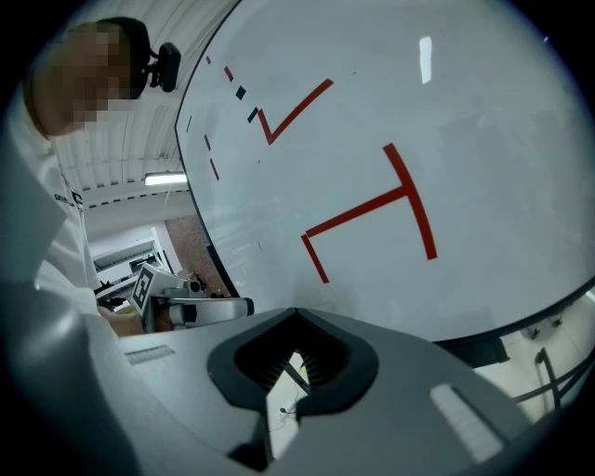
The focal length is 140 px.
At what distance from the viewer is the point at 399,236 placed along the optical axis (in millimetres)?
129

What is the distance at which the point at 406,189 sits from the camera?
0.111 metres

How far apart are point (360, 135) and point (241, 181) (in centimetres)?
21.0

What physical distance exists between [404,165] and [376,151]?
0.031m

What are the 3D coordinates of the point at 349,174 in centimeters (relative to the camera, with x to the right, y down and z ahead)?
(5.4, -6.8, 13.8)

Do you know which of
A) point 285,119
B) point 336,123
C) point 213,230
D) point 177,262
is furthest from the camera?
point 177,262

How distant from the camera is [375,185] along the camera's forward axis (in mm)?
127

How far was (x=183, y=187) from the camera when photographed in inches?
99.14

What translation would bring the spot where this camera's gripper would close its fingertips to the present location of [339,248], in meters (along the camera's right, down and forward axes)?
(0.059, -0.039, 0.067)

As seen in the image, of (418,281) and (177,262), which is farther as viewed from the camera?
(177,262)

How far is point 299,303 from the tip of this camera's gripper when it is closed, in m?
0.173

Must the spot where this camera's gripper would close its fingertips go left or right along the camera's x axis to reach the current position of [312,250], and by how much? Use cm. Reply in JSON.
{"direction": "right", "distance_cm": 2.7}

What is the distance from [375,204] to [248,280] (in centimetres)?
34.0

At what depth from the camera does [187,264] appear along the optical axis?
4.688 metres

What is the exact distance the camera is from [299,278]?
236 mm

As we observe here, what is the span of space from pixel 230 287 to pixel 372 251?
0.459 metres

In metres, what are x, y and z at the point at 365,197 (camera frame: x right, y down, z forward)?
(0.070, -0.042, 0.136)

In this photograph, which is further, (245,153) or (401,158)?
(245,153)

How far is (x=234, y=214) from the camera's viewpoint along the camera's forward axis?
0.289 m

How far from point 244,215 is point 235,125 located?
17.4cm

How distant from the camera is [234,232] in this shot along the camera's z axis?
12.34 inches

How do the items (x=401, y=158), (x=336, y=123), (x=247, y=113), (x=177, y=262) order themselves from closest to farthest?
1. (x=401, y=158)
2. (x=336, y=123)
3. (x=247, y=113)
4. (x=177, y=262)

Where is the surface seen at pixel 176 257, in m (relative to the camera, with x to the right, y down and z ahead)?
(-4.855, 0.763, 4.490)

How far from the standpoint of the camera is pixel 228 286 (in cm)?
44.1

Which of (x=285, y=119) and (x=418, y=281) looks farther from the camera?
(x=285, y=119)

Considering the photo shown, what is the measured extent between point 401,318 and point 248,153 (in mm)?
342

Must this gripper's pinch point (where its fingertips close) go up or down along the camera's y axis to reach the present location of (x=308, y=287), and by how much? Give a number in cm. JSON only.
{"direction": "down", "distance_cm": 3.2}
